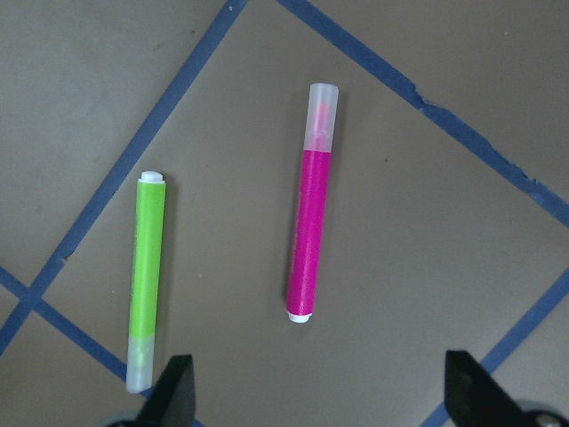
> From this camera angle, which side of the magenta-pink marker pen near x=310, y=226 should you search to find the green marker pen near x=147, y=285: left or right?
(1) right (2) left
2
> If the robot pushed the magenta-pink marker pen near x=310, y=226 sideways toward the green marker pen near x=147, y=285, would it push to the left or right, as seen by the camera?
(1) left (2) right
1
